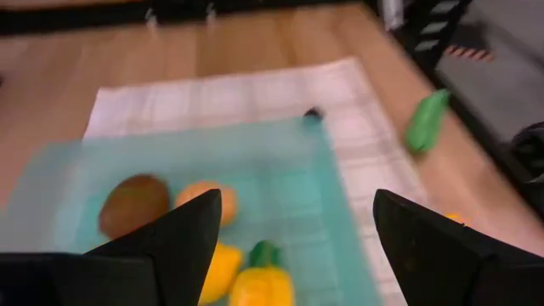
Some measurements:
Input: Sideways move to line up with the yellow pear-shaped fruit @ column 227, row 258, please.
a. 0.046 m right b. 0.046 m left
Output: b
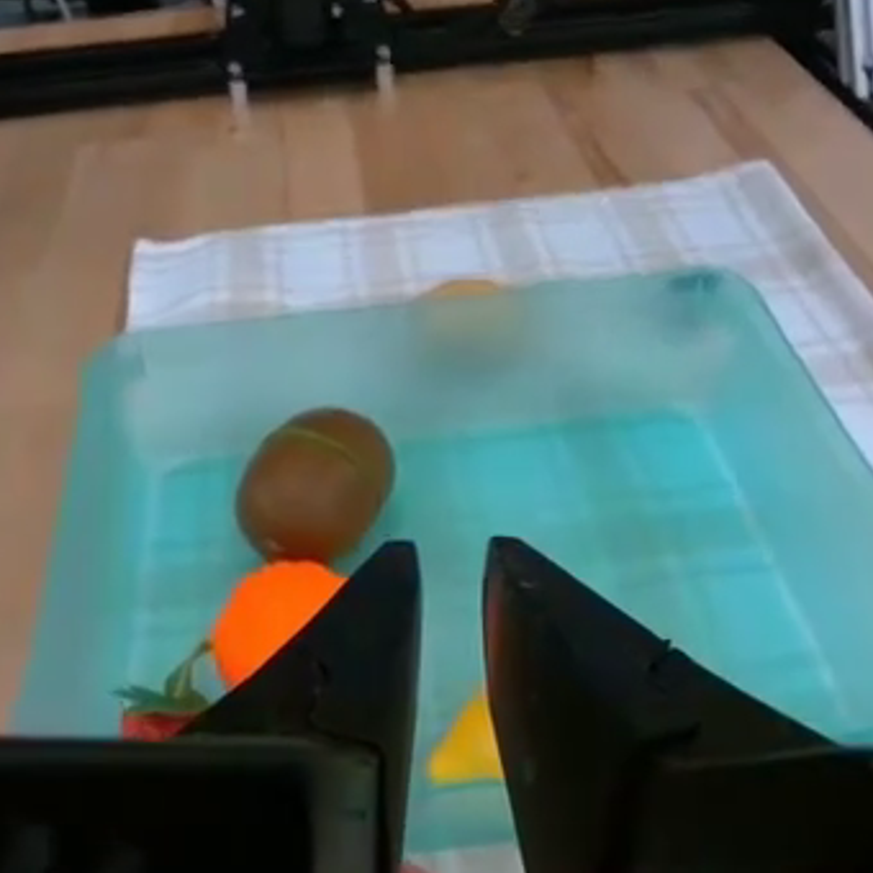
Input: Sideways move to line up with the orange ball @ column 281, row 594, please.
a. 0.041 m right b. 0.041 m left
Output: b
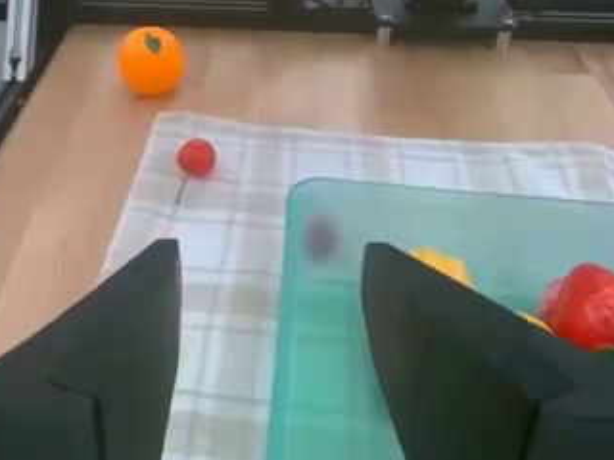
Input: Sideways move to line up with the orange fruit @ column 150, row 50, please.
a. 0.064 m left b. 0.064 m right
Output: a
